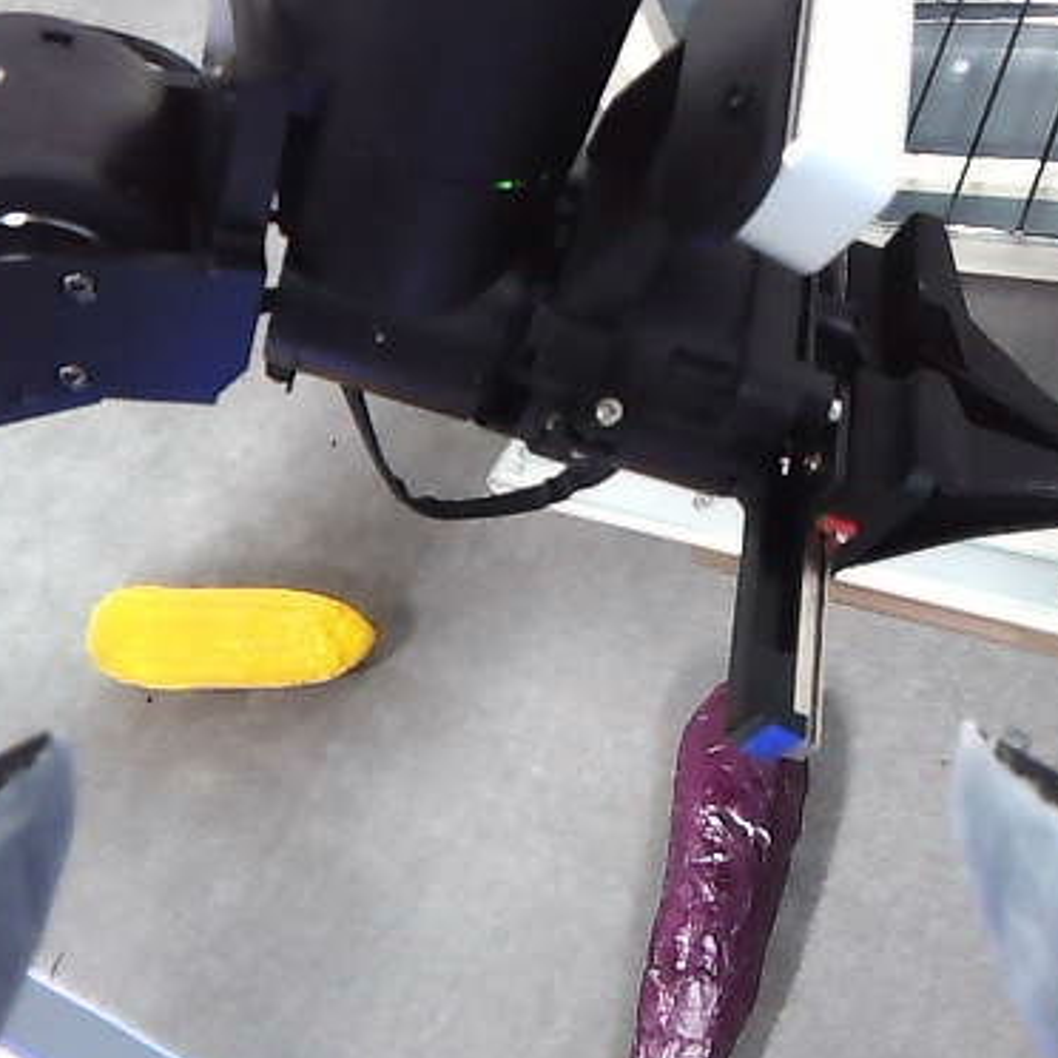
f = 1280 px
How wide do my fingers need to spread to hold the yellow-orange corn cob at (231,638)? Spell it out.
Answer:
Four centimetres
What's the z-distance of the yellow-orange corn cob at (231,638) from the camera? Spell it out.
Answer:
Fifty-one centimetres
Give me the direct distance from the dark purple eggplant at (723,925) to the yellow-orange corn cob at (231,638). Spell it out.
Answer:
Twenty-three centimetres
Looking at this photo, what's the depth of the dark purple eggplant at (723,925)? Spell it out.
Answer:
Thirty-nine centimetres
